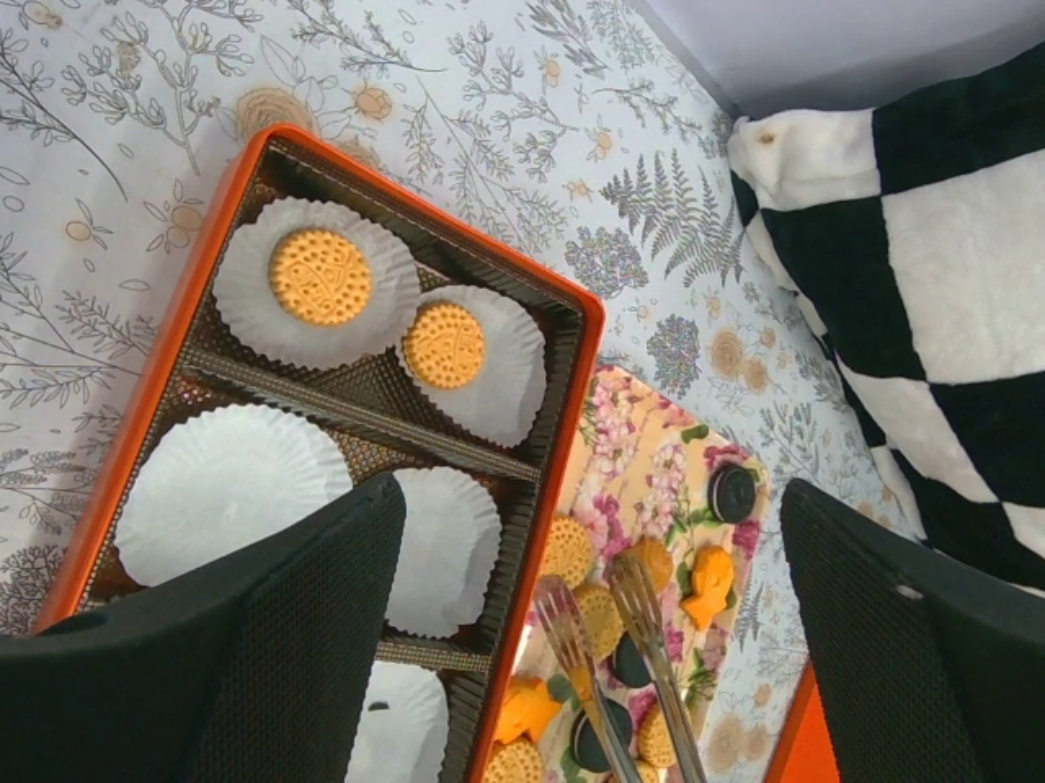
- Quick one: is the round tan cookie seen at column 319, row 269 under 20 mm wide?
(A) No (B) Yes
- (A) No
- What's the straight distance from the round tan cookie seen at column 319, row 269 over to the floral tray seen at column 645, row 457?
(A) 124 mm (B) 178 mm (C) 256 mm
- (C) 256 mm
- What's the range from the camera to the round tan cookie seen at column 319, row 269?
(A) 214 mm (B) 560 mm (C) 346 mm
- (C) 346 mm
